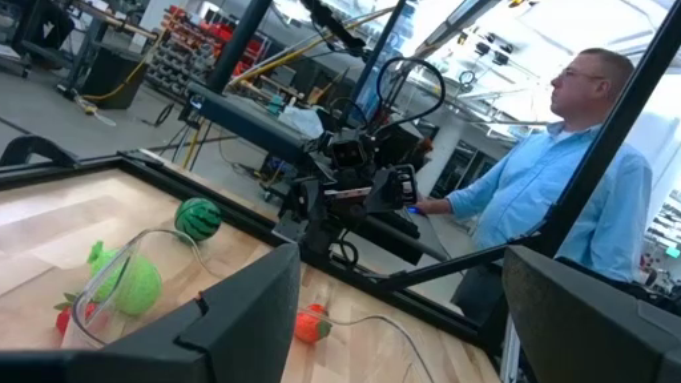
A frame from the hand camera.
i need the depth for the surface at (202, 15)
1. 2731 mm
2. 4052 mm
2.
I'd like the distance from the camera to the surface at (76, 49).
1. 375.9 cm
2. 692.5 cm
1.
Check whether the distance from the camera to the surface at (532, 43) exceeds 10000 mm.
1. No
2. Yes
1.
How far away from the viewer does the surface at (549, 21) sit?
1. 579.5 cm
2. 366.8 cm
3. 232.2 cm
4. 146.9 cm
2.
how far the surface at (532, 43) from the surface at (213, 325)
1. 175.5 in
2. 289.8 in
1.
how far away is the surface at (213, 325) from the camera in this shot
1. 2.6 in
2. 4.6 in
1.
